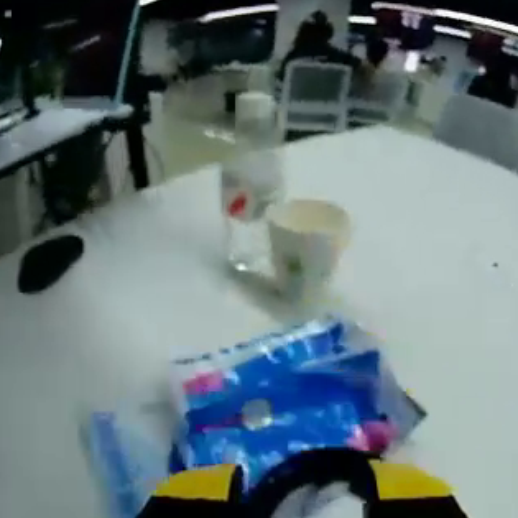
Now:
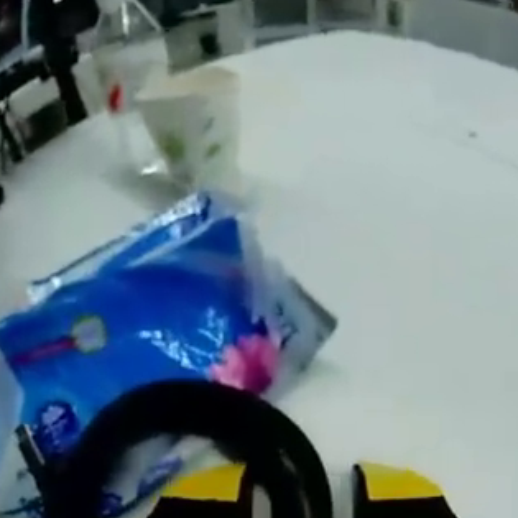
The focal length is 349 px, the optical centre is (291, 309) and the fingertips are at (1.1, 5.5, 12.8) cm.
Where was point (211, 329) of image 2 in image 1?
[347, 416]
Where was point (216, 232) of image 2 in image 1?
[361, 357]
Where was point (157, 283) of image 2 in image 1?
[312, 384]
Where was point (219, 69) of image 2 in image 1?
[333, 207]
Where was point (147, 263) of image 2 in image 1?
[308, 370]
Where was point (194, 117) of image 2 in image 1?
[319, 251]
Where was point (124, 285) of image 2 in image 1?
[287, 383]
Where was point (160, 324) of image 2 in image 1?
[313, 411]
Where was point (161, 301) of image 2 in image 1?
[314, 396]
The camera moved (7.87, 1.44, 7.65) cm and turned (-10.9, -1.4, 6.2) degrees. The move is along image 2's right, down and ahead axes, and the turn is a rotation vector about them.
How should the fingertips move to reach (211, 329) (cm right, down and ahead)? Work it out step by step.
Match in image 1: (347, 416)
Lens distortion: small
With the camera's turn undone = (347, 416) rotated by (10.9, 1.4, -6.2) degrees = (361, 340)
Disparity in x = 361 - 211 = 150 px
Pixels from centre = 361 - 291 = 70 px
Depth = (focal length × move right - pixels from centre × move ahead) / disparity = (349 × 7.87 - 70 × 7.65) / 150 = (2746.63 - 535.5) / 150 = 2211.13 / 150 = 14.7 cm
Right of the camera = (x - centre x) × depth / focal length = (211 - 291) × 14.7 / 349 = -3.4 cm
Down from the camera = (y - centre y) × depth / focal length = (329 - 309) × 14.7 / 349 = 0.8 cm
Offset = (right, down, depth) - fingertips = (-3.4, 0.8, 14.7) - (1.1, 5.5, 12.8) = (-4.5, -4.7, 1.9) cm
If I closed now, would that point be between the fingertips? no
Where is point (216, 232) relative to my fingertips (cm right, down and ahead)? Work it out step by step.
Match in image 1: (361, 357)
Lens distortion: small
With the camera's turn undone = (361, 357) rotated by (10.9, 1.4, -6.2) degrees = (371, 282)
Disparity in x = 371 - 216 = 155 px
Pixels from centre = 371 - 291 = 80 px
Depth = (focal length × move right - pixels from centre × move ahead) / disparity = (349 × 7.87 - 80 × 7.65) / 155 = (2746.63 - 612) / 155 = 2134.63 / 155 = 13.8 cm
Right of the camera ≈ -3.1 cm
Down from the camera ≈ -3.2 cm
Offset = (right, down, depth) - fingertips = (-3.1, -3.2, 13.8) - (1.1, 5.5, 12.8) = (-4.2, -8.7, 1.0) cm
If I closed now, would that point be between the fingertips? no
